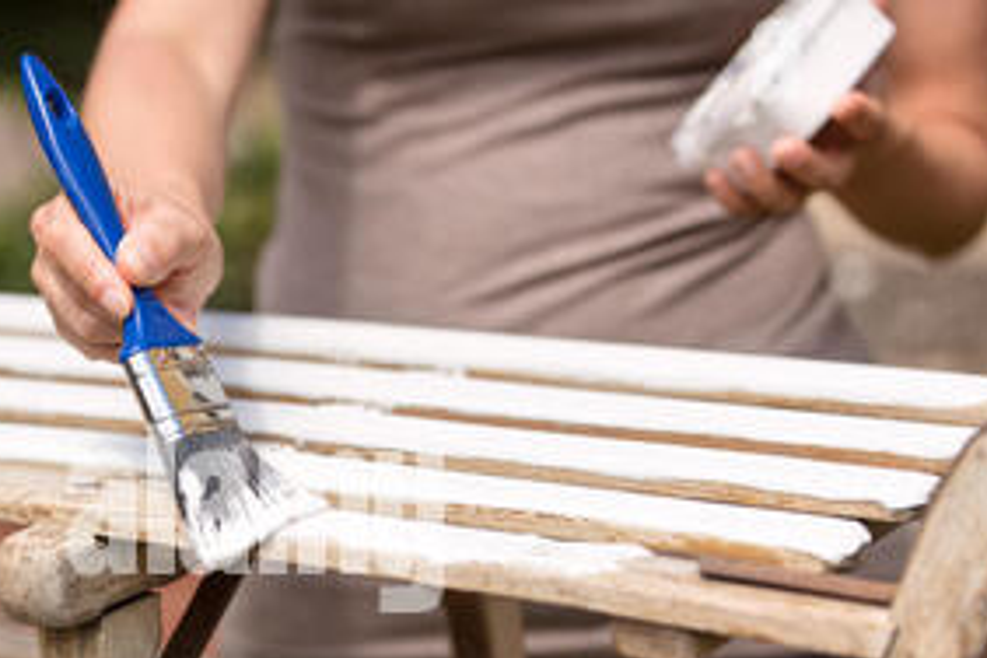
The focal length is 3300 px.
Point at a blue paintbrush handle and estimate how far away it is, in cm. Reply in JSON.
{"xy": [92, 201], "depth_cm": 137.4}
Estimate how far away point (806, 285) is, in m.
1.782
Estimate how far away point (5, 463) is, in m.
1.441
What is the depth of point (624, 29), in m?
1.732
